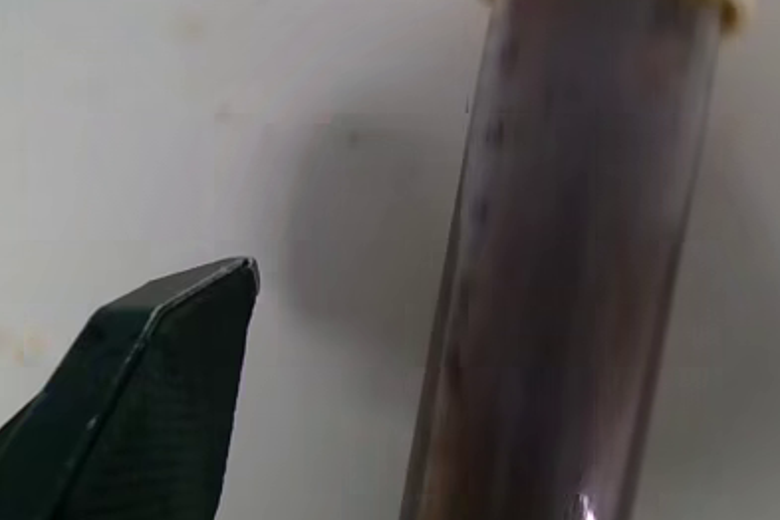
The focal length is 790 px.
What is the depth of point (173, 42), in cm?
13.0
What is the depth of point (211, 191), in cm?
12.6
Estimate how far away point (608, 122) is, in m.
0.09
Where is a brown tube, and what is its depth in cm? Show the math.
Pixel: (580, 268)
Opposite edges: (445, 260), (671, 292)
Apparent span = sqrt((671 - 445)**2 + (292 - 260)**2) = 228 px
Physical span ~ 2.8 cm
Distance = focal length * physical span / apparent span = 790 * 2.8 / 228 = 9.7 cm
